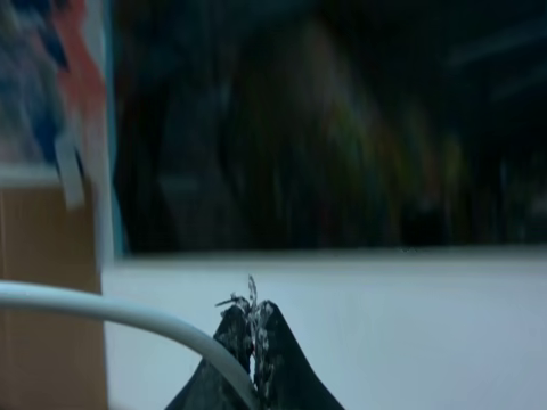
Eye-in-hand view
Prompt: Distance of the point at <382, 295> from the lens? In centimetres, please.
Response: It's 51.0cm away.

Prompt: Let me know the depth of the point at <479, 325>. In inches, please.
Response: The point at <479, 325> sits about 17.4in away.

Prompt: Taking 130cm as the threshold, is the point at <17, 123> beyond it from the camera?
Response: No.

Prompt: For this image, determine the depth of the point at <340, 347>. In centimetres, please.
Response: The point at <340, 347> sits about 54.3cm away.

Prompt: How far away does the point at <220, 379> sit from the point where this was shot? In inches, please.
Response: Roughly 2.5in from the viewpoint.

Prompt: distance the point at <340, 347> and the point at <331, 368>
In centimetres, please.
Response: About 3.6cm, straight-line.

